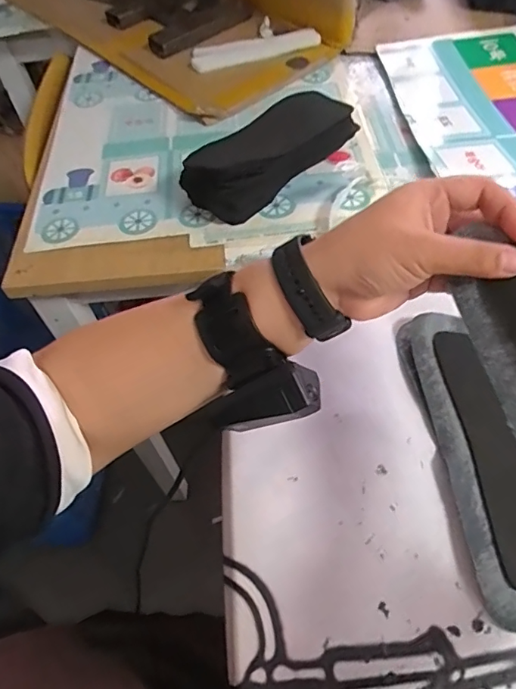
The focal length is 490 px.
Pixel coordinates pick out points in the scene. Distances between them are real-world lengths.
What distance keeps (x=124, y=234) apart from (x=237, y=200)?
5.21 inches

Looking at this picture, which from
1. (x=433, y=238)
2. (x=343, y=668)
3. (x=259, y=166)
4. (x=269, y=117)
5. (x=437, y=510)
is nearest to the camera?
(x=433, y=238)

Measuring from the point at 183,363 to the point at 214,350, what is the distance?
0.024 m

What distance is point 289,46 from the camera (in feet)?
2.288

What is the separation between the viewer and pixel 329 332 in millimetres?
313

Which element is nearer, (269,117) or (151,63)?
(269,117)

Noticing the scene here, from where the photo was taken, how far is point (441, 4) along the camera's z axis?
0.754 metres

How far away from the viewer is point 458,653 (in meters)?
0.299

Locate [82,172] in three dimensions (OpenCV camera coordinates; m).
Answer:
(-0.213, -0.209, 0.601)

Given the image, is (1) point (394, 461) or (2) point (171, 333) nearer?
(2) point (171, 333)

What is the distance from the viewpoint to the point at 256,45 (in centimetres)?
71.0

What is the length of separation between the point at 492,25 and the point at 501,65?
111mm

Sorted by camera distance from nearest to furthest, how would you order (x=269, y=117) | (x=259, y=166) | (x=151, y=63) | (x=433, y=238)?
1. (x=433, y=238)
2. (x=259, y=166)
3. (x=269, y=117)
4. (x=151, y=63)

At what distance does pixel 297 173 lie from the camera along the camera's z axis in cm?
54.5

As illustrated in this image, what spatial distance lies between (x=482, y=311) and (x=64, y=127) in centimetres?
58.0

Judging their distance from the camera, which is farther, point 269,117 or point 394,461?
point 269,117

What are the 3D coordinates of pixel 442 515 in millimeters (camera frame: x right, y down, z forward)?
(127, 117, 340)

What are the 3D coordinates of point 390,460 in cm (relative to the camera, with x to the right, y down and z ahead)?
(9.8, 8.6, 36.5)

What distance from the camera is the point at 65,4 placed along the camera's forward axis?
1.023 metres

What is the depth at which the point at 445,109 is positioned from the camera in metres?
0.591

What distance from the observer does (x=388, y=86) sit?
2.105ft

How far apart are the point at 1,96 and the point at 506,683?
1.769 m

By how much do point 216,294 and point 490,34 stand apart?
2.105 feet
